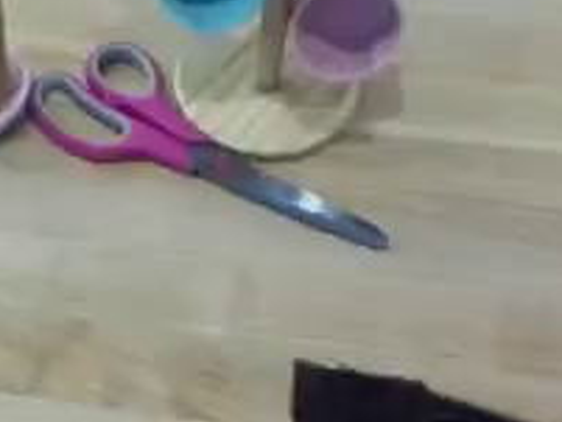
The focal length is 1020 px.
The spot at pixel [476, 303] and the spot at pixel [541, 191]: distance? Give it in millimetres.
80 mm
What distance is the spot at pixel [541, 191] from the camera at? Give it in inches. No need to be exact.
23 in
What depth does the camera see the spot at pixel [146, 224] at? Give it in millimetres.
532 mm
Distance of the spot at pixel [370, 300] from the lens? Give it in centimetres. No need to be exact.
52 cm
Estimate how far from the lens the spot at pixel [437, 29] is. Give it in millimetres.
634 mm
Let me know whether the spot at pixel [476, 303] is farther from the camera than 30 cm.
Yes
